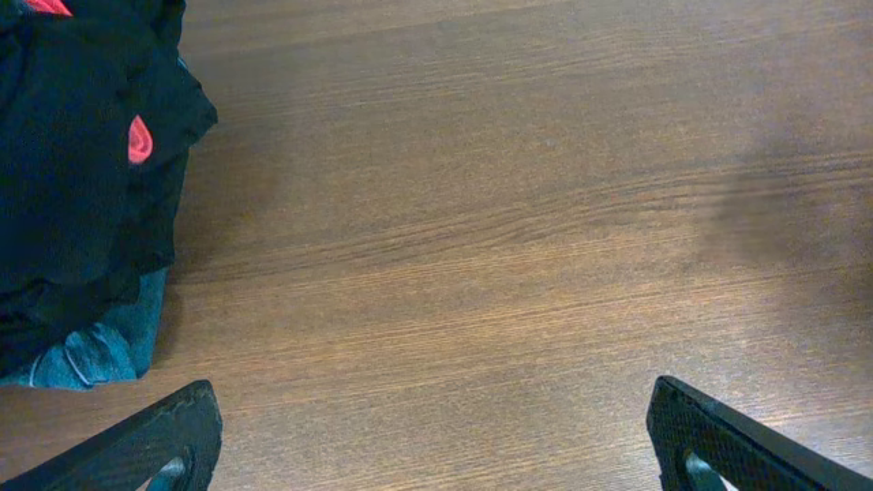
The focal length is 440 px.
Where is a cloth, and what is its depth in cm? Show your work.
Location: (101, 356)
Edges: (84, 328), (121, 380)
Size in pixels = √((121 - 84)² + (380 - 328)²) = 64 px
Actual size ≈ 4.7 cm
Depth = focal length · actual size / size in pixels = 440 · 4.7 / 64 = 32.3 cm
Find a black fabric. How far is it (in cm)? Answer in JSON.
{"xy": [92, 70], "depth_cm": 28.0}
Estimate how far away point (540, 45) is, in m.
0.460
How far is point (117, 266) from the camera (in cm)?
29.8
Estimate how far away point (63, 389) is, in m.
0.341
